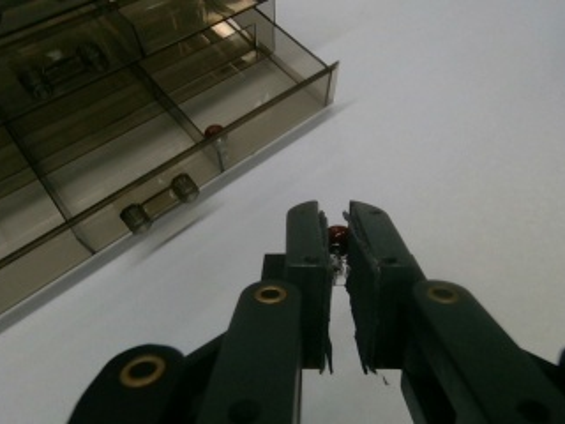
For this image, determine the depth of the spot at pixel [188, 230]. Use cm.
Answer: ~18.9 cm
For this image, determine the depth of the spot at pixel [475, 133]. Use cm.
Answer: ~22.1 cm
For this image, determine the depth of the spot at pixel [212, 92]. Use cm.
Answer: ~23.1 cm
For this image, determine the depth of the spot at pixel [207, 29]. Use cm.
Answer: ~20.6 cm
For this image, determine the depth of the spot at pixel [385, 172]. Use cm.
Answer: ~20.6 cm
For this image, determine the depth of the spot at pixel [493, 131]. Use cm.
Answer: ~22.2 cm
